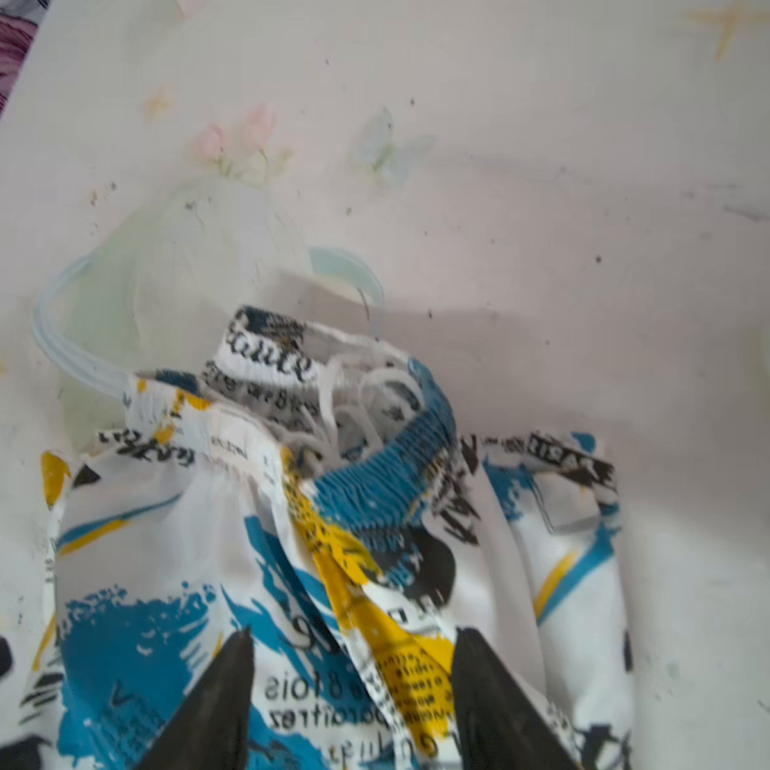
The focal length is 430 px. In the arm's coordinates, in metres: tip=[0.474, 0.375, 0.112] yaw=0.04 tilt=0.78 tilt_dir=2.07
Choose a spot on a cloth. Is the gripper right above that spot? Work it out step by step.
Cloth: pixel (290, 504)
Where the gripper would land: (405, 610)
Error right in the picture ≈ -0.042 m
Error up in the picture ≈ 0.030 m
Picture right, in the arm's axes = (cos(yaw), sin(yaw)) = (cos(0.04), sin(0.04)) = (0.999, 0.040)
Picture up, in the arm's axes = (-sin(yaw), cos(yaw)) = (-0.040, 0.999)
Move = error right × picture right + error up × picture up = -0.042 × (0.999, 0.040) + 0.030 × (-0.040, 0.999) = (-0.043, 0.028) m
Target = tip + move = (0.474, 0.375) + (-0.043, 0.028) = (0.431, 0.403) m
Distance to move = √((-0.043)² + 0.028²) = 0.051 m
Lined up (within 0.02 m)? 0.051 ≥ 0.02, so no
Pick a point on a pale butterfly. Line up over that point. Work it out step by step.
Pale butterfly: pixel (389, 158)
Where the gripper would land: (405, 610)
Error right in the picture ≈ -0.017 m
Error up in the picture ≈ 0.196 m
Picture right, in the arm's axes = (cos(yaw), sin(yaw)) = (cos(0.04), sin(0.04)) = (0.999, 0.040)
Picture up, in the arm's axes = (-sin(yaw), cos(yaw)) = (-0.040, 0.999)
Move = error right × picture right + error up × picture up = -0.017 × (0.999, 0.040) + 0.196 × (-0.040, 0.999) = (-0.025, 0.195) m
Target = tip + move = (0.474, 0.375) + (-0.025, 0.195) = (0.449, 0.570) m
Distance to move = √((-0.025)² + 0.195²) = 0.197 m
Lined up to begin with (within 0.02 m)? 0.197 ≥ 0.02, so no
